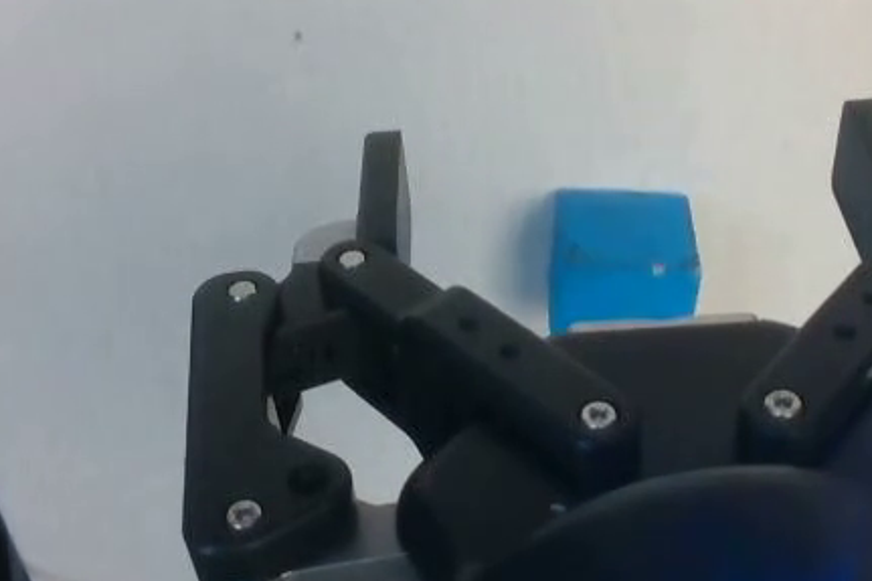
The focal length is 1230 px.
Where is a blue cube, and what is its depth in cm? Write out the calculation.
Pixel: (624, 250)
Endpoints: (551, 261), (699, 261)
Span in the image = 699 - 551 = 148 px
True span ~ 5.2 cm
Depth = focal length * true span / span in the image = 1230 * 5.2 / 148 = 43.2 cm
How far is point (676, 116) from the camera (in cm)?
44.8
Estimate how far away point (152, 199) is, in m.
0.48
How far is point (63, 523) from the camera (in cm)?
61.0
